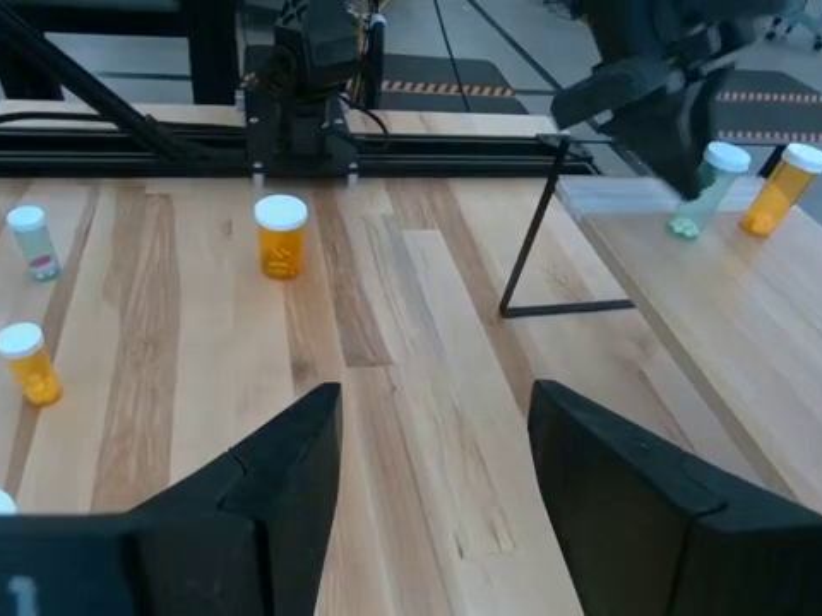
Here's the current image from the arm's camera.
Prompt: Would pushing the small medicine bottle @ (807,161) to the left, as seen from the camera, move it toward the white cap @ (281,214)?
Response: yes

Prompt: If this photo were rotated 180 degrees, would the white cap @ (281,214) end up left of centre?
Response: no

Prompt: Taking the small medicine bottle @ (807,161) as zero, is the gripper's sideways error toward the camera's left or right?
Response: left

